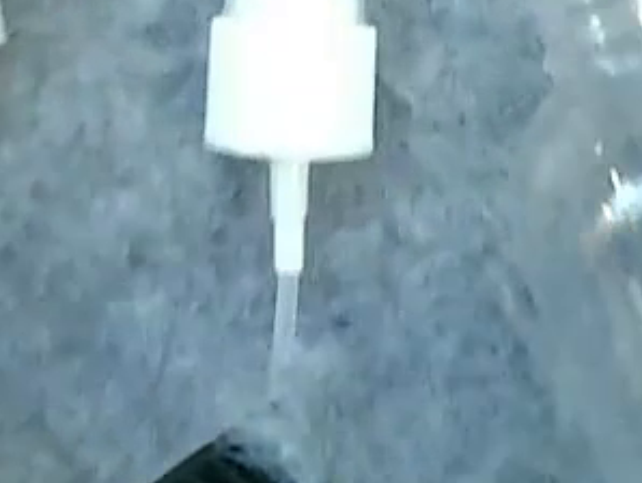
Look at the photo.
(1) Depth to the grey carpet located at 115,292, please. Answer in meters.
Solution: Approx. 0.155m
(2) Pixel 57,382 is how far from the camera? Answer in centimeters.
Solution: Approx. 16.0cm
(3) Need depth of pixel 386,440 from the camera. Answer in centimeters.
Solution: Approx. 15.6cm
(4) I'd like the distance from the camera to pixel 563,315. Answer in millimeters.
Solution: Approx. 146mm
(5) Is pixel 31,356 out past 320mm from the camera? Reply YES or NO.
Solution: NO
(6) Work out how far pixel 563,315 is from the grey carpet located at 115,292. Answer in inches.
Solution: Approx. 2.8in
